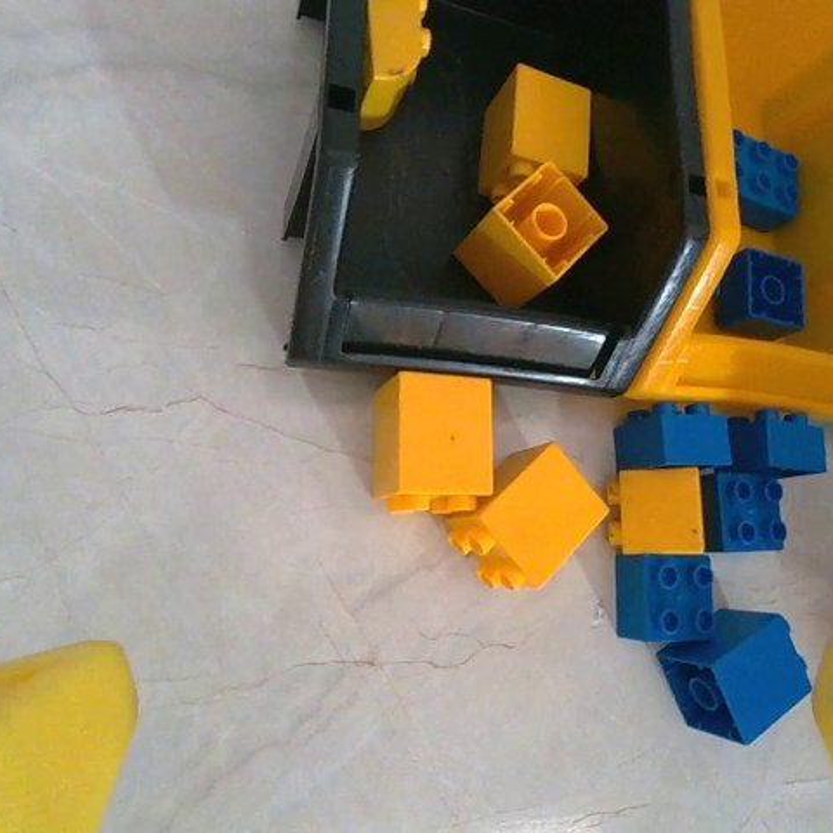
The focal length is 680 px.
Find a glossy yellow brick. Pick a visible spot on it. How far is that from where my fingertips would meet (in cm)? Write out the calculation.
Where the fingertips would meet: pixel (473, 676), depth ≈ 9.3 cm
Glossy yellow brick: pixel (660, 519), depth ≈ 25.2 cm
Forward = object depth - fingertip depth = 25.2 - 9.3 = 15.9 cm
Right of the fingertips ≈ 7.1 cm
Down from the fingertips ≈ 0.2 cm
Distance = √(forward² + right² + down²) = √(15.9² + 7.1² + 0.2²) = 17.4 cm
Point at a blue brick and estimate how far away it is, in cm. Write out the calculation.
Position in the image: (738, 681)
Edges: (683, 711), (791, 638)
Size in pixels = √((791 - 683)² + (711 - 638)²) = 130 px
Physical size ≈ 4.9 cm
Depth = focal length · physical size / size in pixels = 680 · 4.9 / 130 = 25.6 cm
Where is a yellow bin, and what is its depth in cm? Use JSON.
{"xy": [821, 78], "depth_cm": 30.9}
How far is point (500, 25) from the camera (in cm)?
29.0
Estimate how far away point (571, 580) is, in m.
0.258
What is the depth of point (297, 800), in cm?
20.8
